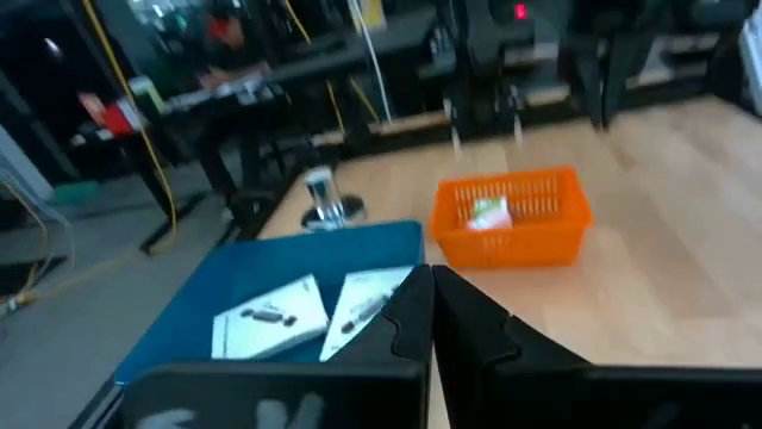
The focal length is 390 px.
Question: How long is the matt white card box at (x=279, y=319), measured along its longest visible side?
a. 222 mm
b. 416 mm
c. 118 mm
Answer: c

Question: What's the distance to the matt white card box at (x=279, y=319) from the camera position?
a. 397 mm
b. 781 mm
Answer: a

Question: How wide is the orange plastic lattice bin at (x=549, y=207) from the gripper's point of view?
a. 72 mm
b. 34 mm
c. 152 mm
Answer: c

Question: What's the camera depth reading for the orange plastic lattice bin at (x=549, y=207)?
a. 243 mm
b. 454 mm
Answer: b

